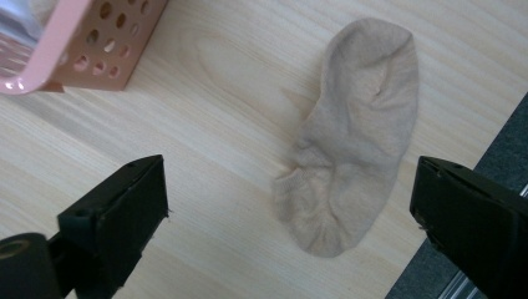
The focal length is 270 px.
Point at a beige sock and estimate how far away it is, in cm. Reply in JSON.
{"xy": [333, 193], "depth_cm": 19.5}
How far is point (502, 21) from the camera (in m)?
0.179
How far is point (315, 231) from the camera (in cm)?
19.9
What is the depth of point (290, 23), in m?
0.186
